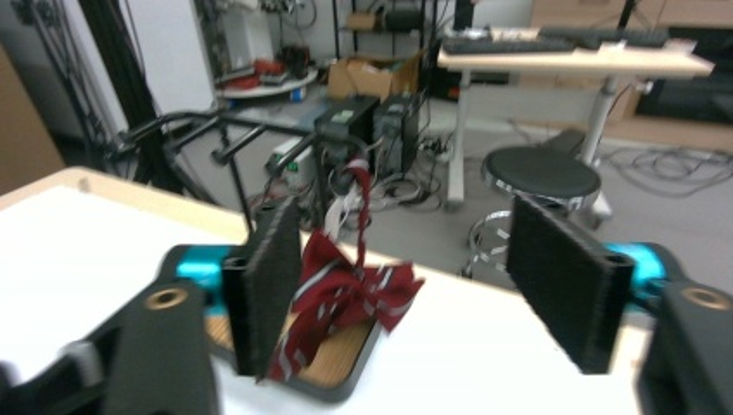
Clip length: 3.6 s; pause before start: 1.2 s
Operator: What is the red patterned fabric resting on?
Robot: It is resting on a dark-rimmed tray with a brown base.
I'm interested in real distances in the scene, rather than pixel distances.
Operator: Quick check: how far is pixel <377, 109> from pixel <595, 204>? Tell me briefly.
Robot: 1.03 metres
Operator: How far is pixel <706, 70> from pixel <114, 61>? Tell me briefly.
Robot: Estimated: 1.80 metres.
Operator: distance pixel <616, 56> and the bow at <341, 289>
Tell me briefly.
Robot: Somewhere around 1.41 metres.
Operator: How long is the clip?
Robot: The clip is 3.6 s long.
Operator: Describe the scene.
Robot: A gripper with dark pads is held over a white table, where a piece of dark red patterned fabric lies on a tray near a black rack. Behind the table is a cluttered workspace with a round black stool, a desk, dark boxy equipment and many cables on a grey floor.
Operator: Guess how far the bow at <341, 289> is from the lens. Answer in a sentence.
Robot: It's 0.26 metres away.
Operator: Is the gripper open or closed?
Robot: Open
